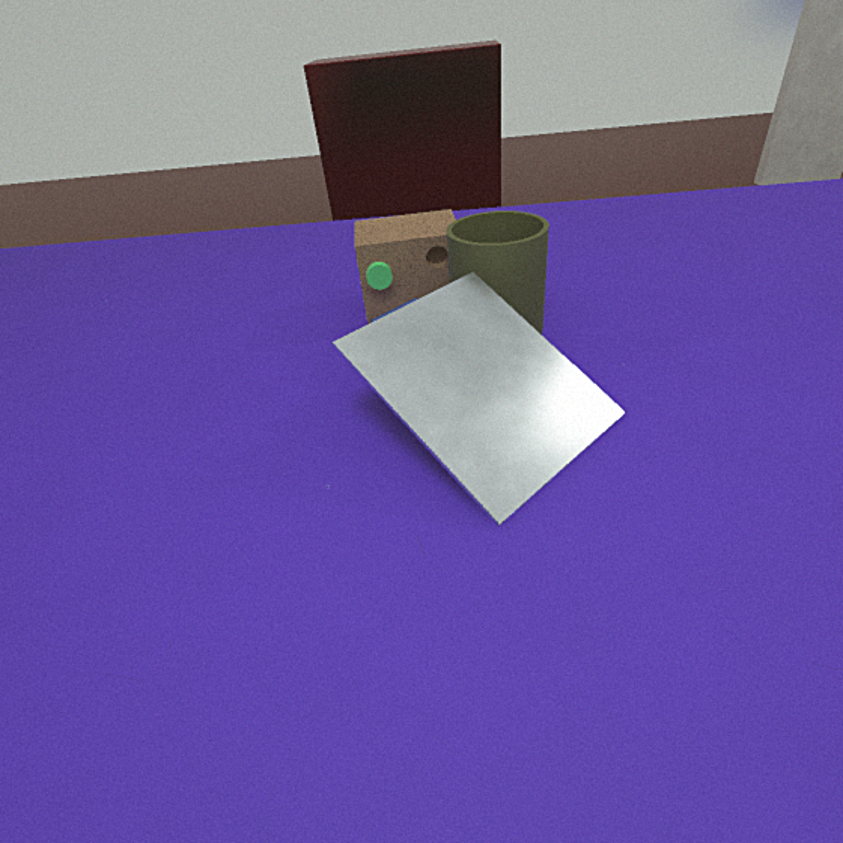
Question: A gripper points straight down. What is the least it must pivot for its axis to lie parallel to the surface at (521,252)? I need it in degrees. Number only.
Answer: 0

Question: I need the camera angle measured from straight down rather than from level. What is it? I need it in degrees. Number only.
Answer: 52

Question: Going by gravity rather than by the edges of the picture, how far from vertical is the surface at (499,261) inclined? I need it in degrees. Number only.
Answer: 0

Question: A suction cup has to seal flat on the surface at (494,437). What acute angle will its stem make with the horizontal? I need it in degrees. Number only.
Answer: 63

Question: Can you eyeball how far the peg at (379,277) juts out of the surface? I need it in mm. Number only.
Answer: 9

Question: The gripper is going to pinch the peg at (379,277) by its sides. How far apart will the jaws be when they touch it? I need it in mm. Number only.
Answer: 25

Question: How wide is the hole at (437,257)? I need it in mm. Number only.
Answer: 23

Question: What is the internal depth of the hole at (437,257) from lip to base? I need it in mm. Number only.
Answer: 12

